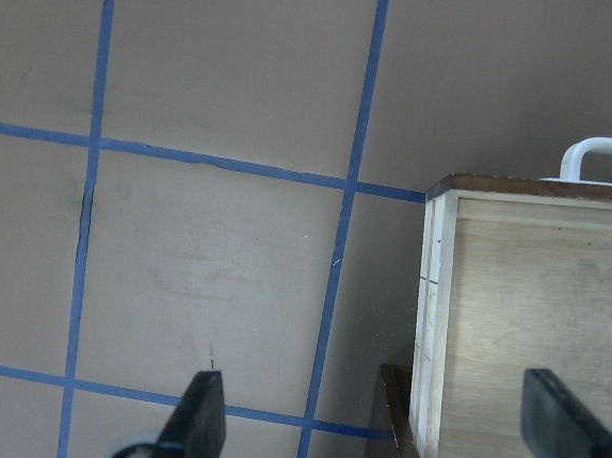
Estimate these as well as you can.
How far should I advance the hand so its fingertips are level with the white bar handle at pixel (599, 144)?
22.3 cm
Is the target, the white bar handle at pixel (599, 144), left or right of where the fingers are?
right
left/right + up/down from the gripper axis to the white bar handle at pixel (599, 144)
right by 17.3 cm; up by 7.5 cm
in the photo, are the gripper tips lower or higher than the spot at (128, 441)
higher
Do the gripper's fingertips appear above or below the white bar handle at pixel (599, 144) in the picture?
below
